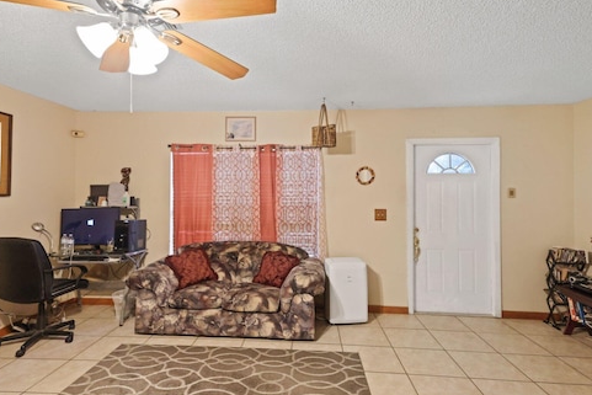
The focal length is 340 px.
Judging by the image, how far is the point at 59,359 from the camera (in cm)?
280

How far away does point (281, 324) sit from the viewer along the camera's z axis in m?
3.34

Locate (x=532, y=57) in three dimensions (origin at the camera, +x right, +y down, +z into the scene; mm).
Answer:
(1787, -1068, 2711)

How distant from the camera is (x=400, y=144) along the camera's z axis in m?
4.23

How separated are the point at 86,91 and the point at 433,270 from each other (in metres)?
4.39

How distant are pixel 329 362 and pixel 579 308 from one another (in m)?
2.58

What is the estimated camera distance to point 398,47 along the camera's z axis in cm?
250

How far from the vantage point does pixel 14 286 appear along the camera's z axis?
115 inches

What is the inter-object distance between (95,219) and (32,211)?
0.64 meters

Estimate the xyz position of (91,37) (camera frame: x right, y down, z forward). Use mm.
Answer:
(-1050, -821, 1698)

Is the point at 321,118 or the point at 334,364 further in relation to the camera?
the point at 321,118

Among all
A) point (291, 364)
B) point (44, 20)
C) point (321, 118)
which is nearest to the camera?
point (44, 20)

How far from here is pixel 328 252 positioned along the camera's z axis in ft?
13.9

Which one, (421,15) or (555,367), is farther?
(555,367)

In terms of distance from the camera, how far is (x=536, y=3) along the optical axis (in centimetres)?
195

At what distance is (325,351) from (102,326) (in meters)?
2.36

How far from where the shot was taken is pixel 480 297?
13.9 feet

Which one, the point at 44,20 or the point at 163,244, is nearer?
the point at 44,20

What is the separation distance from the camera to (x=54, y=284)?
10.2 feet

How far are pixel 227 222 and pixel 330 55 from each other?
2.41 meters

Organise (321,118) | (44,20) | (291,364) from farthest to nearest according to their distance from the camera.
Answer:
(321,118)
(291,364)
(44,20)

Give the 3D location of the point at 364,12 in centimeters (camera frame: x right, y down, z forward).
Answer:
(40, -108, 202)

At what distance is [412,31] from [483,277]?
317 cm
